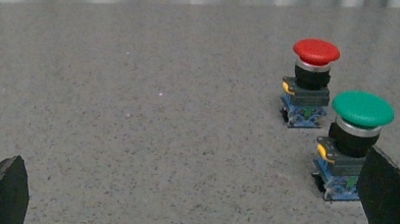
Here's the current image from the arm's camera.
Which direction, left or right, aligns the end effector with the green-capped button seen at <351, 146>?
Right.
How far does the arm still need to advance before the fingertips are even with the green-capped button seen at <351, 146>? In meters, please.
About 0.136 m.
